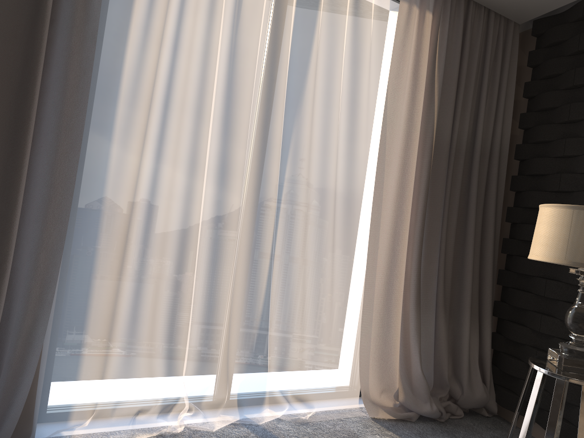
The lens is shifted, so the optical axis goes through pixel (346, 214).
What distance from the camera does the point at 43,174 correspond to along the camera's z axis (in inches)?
73.6

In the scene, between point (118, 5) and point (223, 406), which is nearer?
point (118, 5)

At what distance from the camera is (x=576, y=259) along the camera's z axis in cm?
183

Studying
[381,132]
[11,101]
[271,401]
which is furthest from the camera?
[381,132]

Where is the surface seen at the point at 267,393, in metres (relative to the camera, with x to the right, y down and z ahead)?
(-0.39, 0.89, 2.47)

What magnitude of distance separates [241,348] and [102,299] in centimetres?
71

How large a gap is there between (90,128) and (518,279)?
2424mm

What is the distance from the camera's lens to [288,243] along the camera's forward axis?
2.55m

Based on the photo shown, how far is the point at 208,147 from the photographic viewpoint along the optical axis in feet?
7.36

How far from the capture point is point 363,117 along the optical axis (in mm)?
2705

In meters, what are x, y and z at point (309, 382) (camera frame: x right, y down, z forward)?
(-0.20, 0.91, 2.69)

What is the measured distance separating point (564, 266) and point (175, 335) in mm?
2021

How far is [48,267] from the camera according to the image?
1895 mm

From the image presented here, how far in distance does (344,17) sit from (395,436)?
2172 millimetres

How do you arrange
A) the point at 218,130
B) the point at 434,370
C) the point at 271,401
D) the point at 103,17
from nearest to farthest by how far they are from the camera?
the point at 103,17
the point at 218,130
the point at 271,401
the point at 434,370

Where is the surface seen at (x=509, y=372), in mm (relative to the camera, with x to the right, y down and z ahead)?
(954, 933, 2961)

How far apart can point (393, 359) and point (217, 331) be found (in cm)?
102

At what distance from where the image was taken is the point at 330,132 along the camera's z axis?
261 cm

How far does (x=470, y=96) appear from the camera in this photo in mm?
3088

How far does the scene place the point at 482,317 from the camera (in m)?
3.11

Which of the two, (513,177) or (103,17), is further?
(513,177)

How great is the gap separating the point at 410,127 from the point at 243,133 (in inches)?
39.6

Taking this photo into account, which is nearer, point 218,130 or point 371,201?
point 218,130
